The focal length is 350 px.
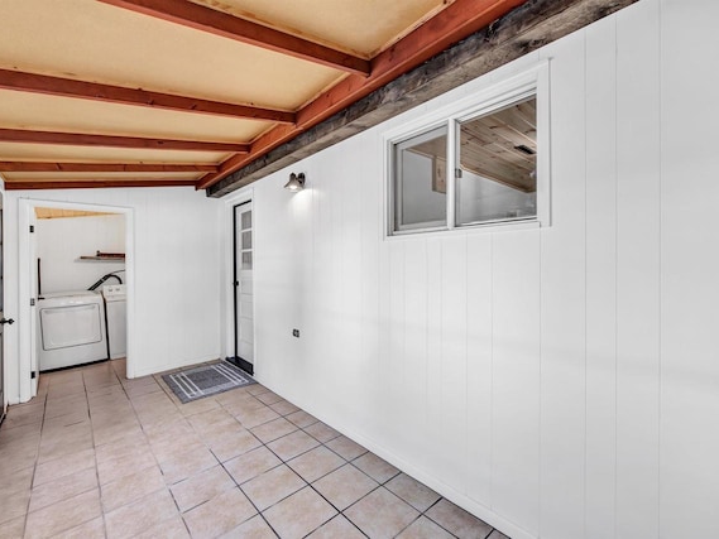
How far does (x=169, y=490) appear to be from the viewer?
2.31m

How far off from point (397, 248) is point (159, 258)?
3.75 m

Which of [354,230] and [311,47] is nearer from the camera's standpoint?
[311,47]

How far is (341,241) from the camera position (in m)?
2.89

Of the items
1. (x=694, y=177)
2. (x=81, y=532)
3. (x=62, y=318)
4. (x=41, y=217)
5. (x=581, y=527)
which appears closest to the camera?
(x=694, y=177)

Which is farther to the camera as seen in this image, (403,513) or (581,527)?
(403,513)

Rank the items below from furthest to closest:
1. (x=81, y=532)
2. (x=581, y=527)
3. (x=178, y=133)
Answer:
(x=178, y=133), (x=81, y=532), (x=581, y=527)

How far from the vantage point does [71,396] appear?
3935 millimetres

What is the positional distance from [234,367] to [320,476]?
9.23 feet

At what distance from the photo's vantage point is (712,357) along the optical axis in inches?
47.2

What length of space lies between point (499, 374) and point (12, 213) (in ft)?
16.2

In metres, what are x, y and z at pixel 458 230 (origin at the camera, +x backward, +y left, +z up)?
(-2.01, -0.58, 0.23)

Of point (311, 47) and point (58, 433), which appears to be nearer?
point (311, 47)

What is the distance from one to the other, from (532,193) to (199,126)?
97.3 inches

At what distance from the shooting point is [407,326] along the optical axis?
2.36 m

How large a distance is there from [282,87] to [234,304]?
3532 millimetres

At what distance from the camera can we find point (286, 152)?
3.16 meters

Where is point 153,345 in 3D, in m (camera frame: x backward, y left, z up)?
(-4.73, 2.68, -0.99)

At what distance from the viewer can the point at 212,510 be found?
2.10m

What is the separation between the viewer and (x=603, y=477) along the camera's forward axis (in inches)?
58.0

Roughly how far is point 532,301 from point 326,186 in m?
1.99

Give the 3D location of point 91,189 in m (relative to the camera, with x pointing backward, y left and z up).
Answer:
(-4.33, 3.17, 0.95)

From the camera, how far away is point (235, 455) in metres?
2.69
